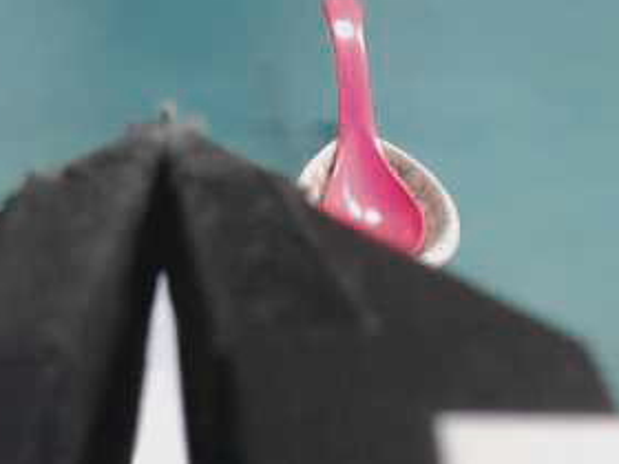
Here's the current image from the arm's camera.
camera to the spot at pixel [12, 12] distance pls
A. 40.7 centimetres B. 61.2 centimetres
B
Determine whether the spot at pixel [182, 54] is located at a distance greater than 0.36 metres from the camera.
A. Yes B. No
A
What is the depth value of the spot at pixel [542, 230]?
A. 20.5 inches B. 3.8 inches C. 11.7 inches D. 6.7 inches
A
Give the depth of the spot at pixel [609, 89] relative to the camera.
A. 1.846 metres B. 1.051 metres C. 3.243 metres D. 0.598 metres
D
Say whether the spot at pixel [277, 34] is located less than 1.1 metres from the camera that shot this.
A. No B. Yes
B
